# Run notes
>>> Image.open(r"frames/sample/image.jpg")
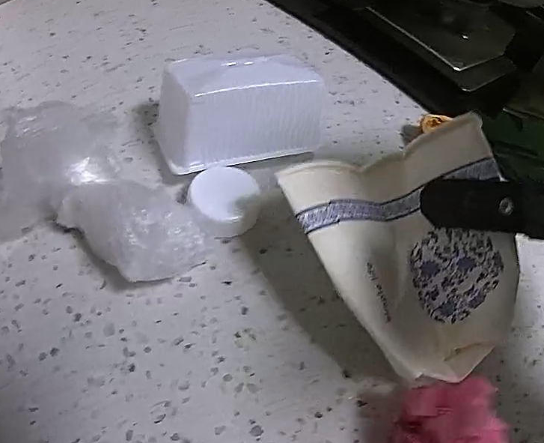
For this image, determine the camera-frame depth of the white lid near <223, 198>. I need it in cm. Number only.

19.8

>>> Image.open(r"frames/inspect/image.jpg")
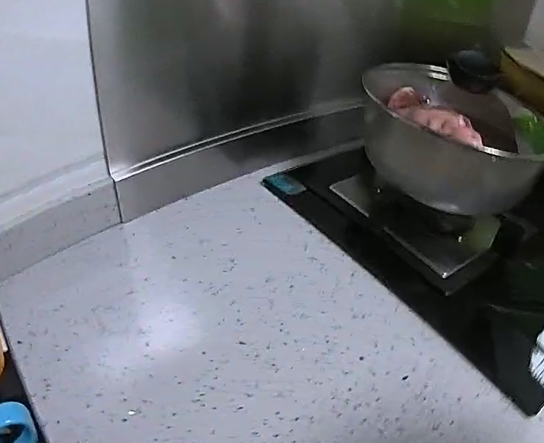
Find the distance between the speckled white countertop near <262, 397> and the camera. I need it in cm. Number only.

35.9

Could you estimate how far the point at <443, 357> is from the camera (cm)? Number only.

39.8

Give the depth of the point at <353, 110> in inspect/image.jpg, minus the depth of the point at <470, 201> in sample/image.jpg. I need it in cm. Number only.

52.2

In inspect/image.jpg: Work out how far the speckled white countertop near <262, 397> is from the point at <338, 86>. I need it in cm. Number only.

45.8

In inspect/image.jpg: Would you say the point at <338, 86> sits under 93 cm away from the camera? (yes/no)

yes

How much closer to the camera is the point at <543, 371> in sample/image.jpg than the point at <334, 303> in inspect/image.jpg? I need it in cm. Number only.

25.1

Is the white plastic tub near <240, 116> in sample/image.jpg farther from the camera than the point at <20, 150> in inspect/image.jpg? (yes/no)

no

